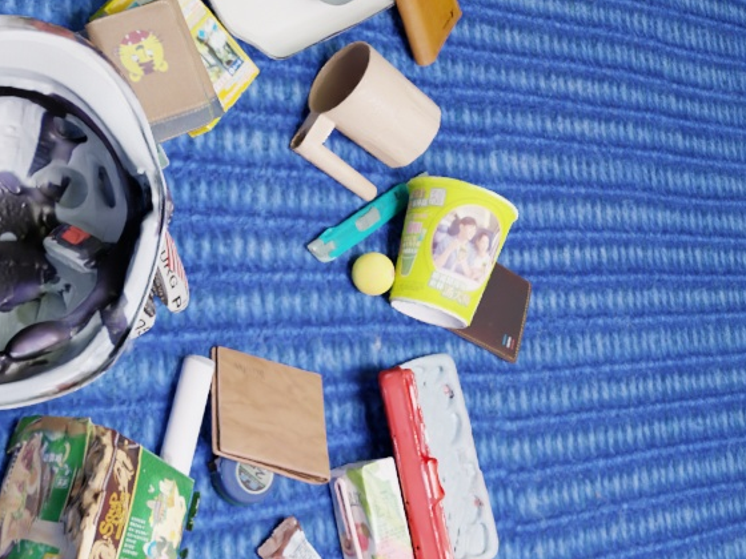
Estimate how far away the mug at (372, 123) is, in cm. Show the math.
Endpoints: (318, 70), (416, 159)
Real span ~ 12.7 cm
Span in pixels = sqrt((416 - 318)**2 + (159 - 70)**2) = 132 px
Focal length ~ 1220 px
Distance = focal length * real span / span in pixels = 1220 * 12.7 / 132 = 117.4 cm
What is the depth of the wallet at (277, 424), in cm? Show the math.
Endpoints: (214, 348), (327, 481)
Real span ~ 14.8 cm
Span in pixels = sqrt((327 - 214)**2 + (481 - 348)**2) = 175 px
Distance = focal length * real span / span in pixels = 1220 * 14.8 / 175 = 103.2 cm
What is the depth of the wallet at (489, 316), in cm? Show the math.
Endpoints: (524, 278), (482, 347)
Real span ~ 8.3 cm
Span in pixels = sqrt((524 - 482)**2 + (347 - 278)**2) = 81 px
Distance = focal length * real span / span in pixels = 1220 * 8.3 / 81 = 125.0 cm
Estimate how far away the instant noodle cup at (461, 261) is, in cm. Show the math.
Endpoints: (469, 183), (419, 320)
Real span ~ 14.1 cm
Span in pixels = sqrt((469 - 419)**2 + (320 - 183)**2) = 146 px
Distance = focal length * real span / span in pixels = 1220 * 14.1 / 146 = 117.8 cm
